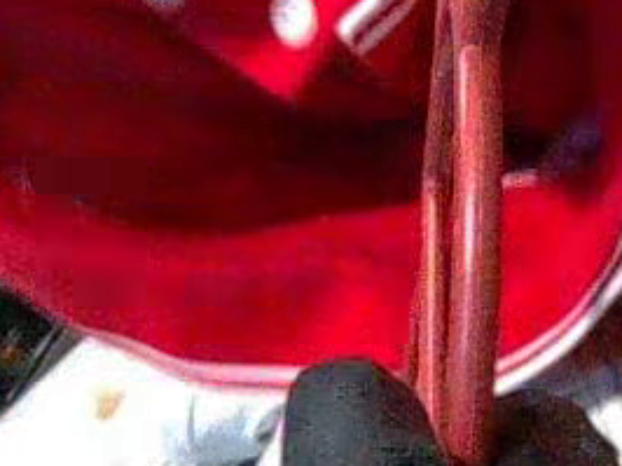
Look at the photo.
(1) what depth is the point at (132, 50) at
Solution: 206mm
(2) Depth to the point at (134, 434), please.
Solution: 433mm
(3) Work out how far the point at (132, 50) is from the point at (134, 434).
Solution: 265mm
(4) Tell me how far into the scene the point at (192, 181) sits, measured from the camera.
Solution: 224mm
(5) Need depth of the point at (239, 181) from the camera.
Solution: 226mm
(6) Distance from the point at (379, 392) to the point at (129, 146)?
Solution: 149mm
